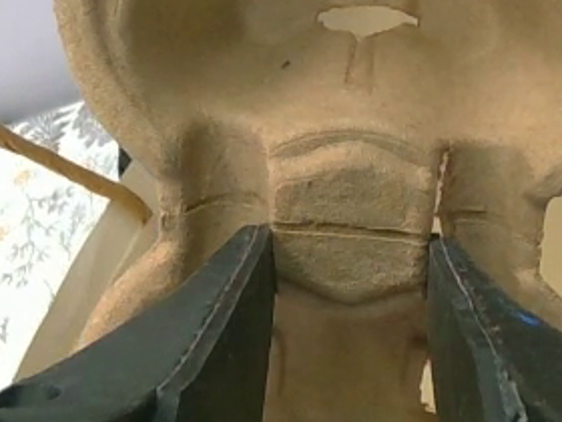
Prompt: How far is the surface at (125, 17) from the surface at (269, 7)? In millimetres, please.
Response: 34 millimetres.

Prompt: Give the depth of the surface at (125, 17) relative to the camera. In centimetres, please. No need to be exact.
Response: 14 centimetres.

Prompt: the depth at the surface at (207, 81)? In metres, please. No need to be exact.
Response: 0.15 metres.

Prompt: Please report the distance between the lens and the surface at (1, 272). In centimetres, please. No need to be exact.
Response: 68 centimetres.

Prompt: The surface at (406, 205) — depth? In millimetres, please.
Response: 139 millimetres.

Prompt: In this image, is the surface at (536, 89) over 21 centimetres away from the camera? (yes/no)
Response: No.

